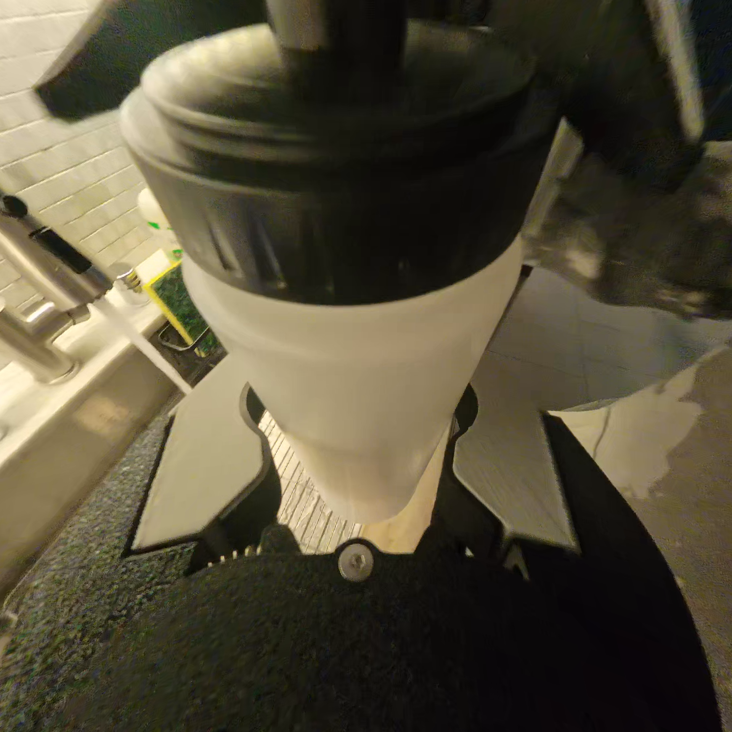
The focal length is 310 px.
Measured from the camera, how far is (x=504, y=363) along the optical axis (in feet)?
5.272

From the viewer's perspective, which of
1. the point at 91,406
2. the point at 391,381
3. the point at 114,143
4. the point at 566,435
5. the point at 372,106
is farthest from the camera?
the point at 114,143

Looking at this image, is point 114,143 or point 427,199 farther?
point 114,143

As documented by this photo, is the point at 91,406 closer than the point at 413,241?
No

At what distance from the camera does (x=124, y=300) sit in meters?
0.507

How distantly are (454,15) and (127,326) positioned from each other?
0.963 feet

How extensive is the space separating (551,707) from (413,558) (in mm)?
23

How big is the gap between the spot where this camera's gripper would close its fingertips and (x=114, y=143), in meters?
0.613

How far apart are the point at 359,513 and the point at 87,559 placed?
0.300 ft

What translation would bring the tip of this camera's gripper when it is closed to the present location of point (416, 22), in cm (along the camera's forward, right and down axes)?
(-10.2, 0.8, -4.2)

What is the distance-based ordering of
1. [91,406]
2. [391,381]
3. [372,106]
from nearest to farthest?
[372,106] → [391,381] → [91,406]

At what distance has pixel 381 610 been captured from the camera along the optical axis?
0.152 feet

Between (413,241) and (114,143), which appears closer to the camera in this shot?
(413,241)

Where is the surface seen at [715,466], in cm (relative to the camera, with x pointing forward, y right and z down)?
(14.2, 16.2, 4.7)

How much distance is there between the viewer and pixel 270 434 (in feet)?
1.870

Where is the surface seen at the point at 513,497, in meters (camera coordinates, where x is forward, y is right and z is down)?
(0.067, 0.032, 0.028)

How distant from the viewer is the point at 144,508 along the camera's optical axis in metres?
0.064

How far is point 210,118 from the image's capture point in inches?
1.43

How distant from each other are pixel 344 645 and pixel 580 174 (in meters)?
0.229

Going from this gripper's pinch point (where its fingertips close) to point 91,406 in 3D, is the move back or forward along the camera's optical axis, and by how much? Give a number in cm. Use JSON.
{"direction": "forward", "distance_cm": 29.3}

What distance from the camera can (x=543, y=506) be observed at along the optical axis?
65mm

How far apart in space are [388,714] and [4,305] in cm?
52.8

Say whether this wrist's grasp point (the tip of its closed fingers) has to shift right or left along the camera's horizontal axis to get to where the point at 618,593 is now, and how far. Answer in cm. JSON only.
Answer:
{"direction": "right", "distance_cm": 4.3}

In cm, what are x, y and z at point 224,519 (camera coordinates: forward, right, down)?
(6.2, -2.9, 3.1)

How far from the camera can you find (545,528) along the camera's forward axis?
0.200 ft

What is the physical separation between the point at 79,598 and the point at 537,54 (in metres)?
0.122

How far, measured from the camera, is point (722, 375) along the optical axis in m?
0.160
